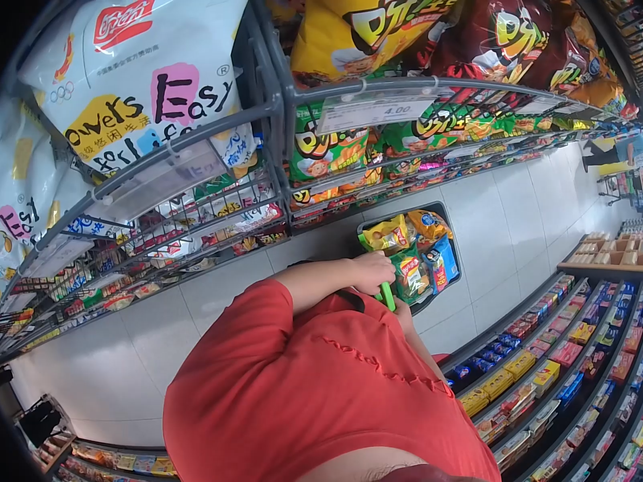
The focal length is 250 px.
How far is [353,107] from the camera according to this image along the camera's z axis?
6.16 inches

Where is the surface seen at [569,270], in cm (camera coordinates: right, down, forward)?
(245.4, 29.0, 150.9)

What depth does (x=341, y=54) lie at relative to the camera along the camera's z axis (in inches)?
5.86

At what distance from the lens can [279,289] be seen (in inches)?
14.31

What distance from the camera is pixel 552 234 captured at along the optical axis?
166.2 cm

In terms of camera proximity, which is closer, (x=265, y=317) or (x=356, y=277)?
(x=265, y=317)

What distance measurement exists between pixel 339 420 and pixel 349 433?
1.6cm

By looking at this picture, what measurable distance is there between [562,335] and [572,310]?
0.316 m

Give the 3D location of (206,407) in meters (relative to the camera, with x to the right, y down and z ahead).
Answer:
(-0.097, 0.132, 0.149)

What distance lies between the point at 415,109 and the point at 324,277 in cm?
34.2

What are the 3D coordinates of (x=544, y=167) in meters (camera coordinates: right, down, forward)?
(2.172, -0.763, 1.612)

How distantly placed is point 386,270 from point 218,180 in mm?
402

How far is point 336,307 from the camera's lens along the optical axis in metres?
0.436

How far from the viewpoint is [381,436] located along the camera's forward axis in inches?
6.79

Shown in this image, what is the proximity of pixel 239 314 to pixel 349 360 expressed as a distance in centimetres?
14.3

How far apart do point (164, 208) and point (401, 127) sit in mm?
550

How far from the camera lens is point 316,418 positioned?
17.6cm

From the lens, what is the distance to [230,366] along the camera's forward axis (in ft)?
0.658

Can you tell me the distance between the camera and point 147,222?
575 millimetres
